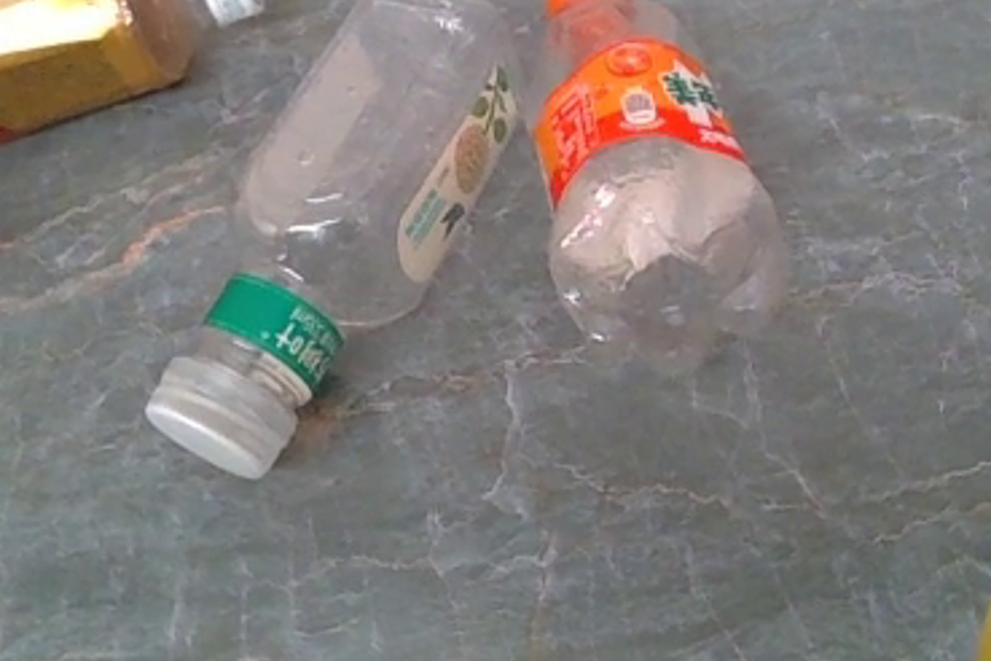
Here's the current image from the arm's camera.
Prompt: Tapping the orange label at column 637, row 87 on its left side as the camera sees it: will that move the orange label at column 637, row 87 away from the white cap at column 213, row 409?
A) yes
B) no
Response: A

Prompt: From the camera's view, which of the two is not the rightmost: the white cap at column 213, row 409 or the orange label at column 637, row 87?
A) the white cap
B) the orange label
Response: A

Prompt: If a scanner read this picture from top to bottom, which of the orange label at column 637, row 87 or the white cap at column 213, row 409 would get scanned first?
A) the white cap
B) the orange label
Response: B

